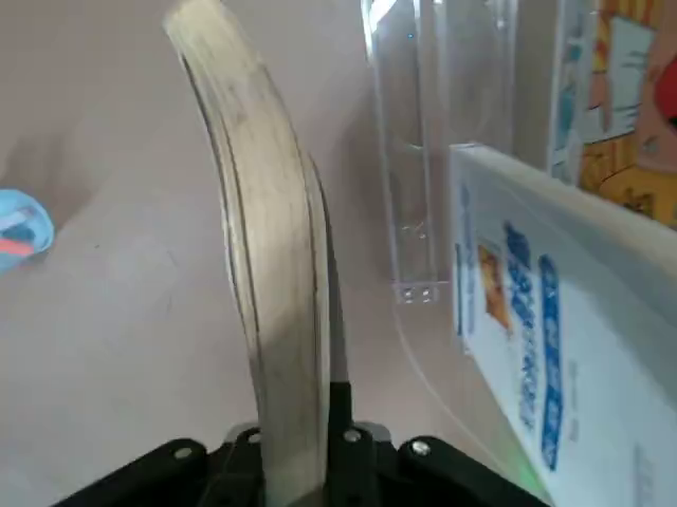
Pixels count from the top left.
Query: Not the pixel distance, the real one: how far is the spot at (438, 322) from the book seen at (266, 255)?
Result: 419 mm
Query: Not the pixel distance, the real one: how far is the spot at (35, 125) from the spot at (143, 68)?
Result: 148 mm
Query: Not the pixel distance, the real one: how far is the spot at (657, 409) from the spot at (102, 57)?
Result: 486 mm
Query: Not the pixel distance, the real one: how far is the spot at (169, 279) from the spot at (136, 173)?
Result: 134 mm
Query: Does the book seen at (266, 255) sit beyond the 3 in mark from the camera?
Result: yep
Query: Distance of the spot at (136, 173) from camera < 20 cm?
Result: nope
